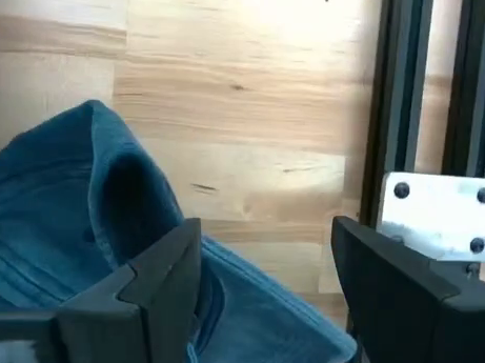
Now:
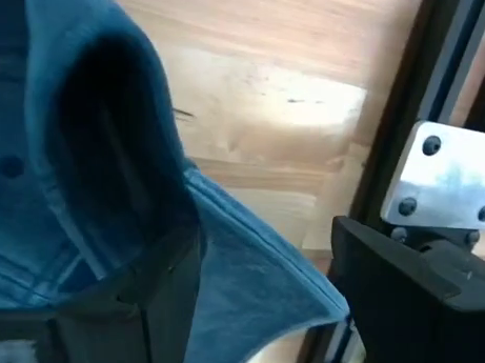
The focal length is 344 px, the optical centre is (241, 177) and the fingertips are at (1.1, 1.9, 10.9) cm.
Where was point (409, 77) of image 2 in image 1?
[375, 141]
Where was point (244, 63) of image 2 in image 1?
[247, 149]
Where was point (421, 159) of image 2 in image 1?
[395, 202]
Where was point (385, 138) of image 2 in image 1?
[368, 191]
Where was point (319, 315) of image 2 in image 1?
[334, 353]
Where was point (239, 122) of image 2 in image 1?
[250, 191]
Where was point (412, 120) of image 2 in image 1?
[382, 172]
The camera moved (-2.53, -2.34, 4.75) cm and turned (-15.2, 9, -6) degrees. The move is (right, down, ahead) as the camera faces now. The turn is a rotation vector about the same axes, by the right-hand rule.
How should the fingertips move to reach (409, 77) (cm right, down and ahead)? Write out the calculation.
In image 1: (375, 141)
Lens distortion: small
With the camera's turn undone = (375, 141) rotated by (15.2, -9, 6) degrees = (329, 60)
Shift in x = 329 - 409 = -80 px
Pixels from centre = 329 - 241 = 88 px
Depth = (focal length · move right - pixels from centre · move ahead) / shift = (344 · (-2.53) - 88 · 4.75) / (-80) = (-870.32 - 418) / (-80) = -1288.32 / (-80) = 16.1 cm
Right of the camera = (x - centre x) · depth / focal length = (409 - 241) · 16.1 / 344 = 7.9 cm
Down from the camera = (y - centre y) · depth / focal length = (77 - 177) · 16.1 / 344 = -4.7 cm
From the fingertips = (right, down, depth) - fingertips = (7.9, -4.7, 16.1) - (1.1, 1.9, 10.9) = (6.8, -6.6, 5.2) cm
Between the fingers? no
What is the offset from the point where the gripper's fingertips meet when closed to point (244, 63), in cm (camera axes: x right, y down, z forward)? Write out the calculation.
In image 1: (247, 149)
Lens distortion: small
With the camera's turn undone = (247, 149) rotated by (15.2, -9, 6) degrees = (199, 50)
Shift in x = 199 - 244 = -45 px
Pixels from centre = 199 - 241 = -42 px
Depth = (focal length · move right - pixels from centre · move ahead) / shift = (344 · (-2.53) - (-42) · 4.75) / (-45) = (-870.32 - (-199.5)) / (-45) = -670.82 / (-45) = 14.9 cm
Right of the camera = (x - centre x) · depth / focal length = (244 - 241) · 14.9 / 344 = 0.1 cm
Down from the camera = (y - centre y) · depth / focal length = (63 - 177) · 14.9 / 344 = -4.9 cm
From the fingertips = (right, down, depth) - fingertips = (0.1, -4.9, 14.9) - (1.1, 1.9, 10.9) = (-1.0, -6.8, 4.0) cm
Between the fingers? no
